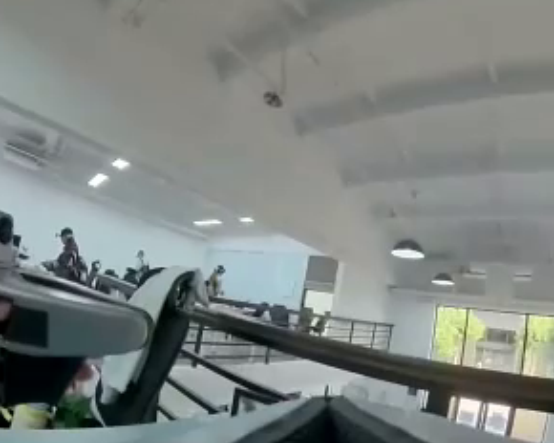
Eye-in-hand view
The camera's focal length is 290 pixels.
(1) Estimate the camera's range to the point at x=474, y=10. No need to be exact. Reply in plain English.
Solution: Roughly 1.9 m.
(2) Estimate the camera's range to the point at x=239, y=81. No need to be exact. Reply in plain English.
Solution: Roughly 3.6 m.
(3) Estimate the camera's range to the point at x=125, y=107. No need to be exact. Reply in plain English.
Solution: Roughly 2.8 m.
(4) Estimate the camera's range to the point at x=331, y=50. No need to be exact. Reply in plain English.
Solution: Roughly 3.0 m.
(5) Estimate the camera's range to the point at x=255, y=140. No need to be exact. Reply in plain English.
Solution: Roughly 4.0 m.
(6) Estimate the camera's range to the point at x=106, y=92. No need to be exact. Reply in plain English.
Solution: Roughly 2.7 m.
(7) Roughly how far is the point at x=140, y=323 from the point at x=474, y=10 in the actual scene? No need to be exact. Reply in plain English.
Solution: Around 3.2 m.
